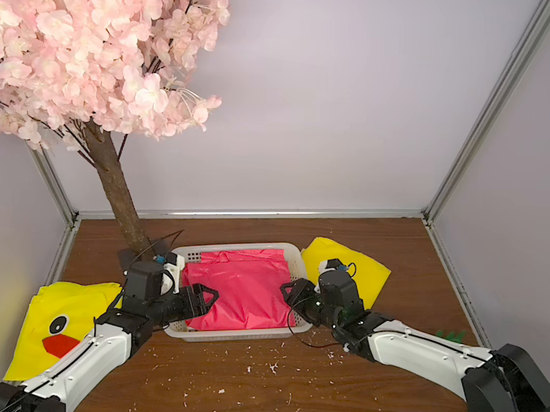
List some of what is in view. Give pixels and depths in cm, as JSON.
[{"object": "pink cherry blossom tree", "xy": [105, 51], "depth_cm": 51.2}]
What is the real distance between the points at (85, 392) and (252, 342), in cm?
49.6
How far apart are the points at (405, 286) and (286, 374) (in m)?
0.442
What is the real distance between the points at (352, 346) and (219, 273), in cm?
40.7
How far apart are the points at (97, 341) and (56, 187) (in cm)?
73.5
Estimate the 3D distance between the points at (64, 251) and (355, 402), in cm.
93.9
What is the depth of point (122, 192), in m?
0.880
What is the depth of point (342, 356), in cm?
92.8
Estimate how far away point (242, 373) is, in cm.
90.2
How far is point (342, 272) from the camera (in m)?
0.712
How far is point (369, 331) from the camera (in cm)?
64.1
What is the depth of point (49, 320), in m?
0.972
